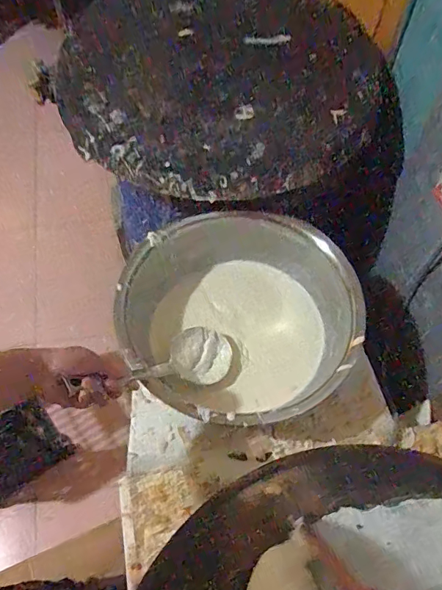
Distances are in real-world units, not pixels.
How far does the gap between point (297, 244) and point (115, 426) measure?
0.733m

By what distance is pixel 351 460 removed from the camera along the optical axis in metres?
0.484

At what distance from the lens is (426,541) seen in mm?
426

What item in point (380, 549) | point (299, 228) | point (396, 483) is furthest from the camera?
point (299, 228)

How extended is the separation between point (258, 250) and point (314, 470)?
508mm

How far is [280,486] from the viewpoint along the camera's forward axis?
45.9 centimetres

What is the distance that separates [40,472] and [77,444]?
11.5 centimetres

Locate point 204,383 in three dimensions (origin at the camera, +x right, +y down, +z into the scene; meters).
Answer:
(-0.028, 0.149, 0.756)

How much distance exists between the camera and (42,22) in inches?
16.76

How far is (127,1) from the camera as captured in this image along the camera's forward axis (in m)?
0.446

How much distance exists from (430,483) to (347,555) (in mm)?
128

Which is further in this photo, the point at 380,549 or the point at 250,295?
the point at 250,295

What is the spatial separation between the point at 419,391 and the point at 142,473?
53.7 cm

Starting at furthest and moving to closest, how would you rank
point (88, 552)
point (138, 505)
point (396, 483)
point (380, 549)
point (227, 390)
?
point (88, 552)
point (227, 390)
point (138, 505)
point (396, 483)
point (380, 549)

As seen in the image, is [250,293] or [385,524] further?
[250,293]

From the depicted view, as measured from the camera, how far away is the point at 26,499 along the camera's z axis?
1129 mm

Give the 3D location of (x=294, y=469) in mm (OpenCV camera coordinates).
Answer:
(81, 190, 474)

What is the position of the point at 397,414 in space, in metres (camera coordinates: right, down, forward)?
(0.335, 0.225, 0.825)

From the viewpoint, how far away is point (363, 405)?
2.640 feet

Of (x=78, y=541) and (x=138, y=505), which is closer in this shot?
(x=138, y=505)

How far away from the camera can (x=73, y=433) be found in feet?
3.991

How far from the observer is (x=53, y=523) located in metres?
1.108

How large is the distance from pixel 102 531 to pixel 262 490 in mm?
830
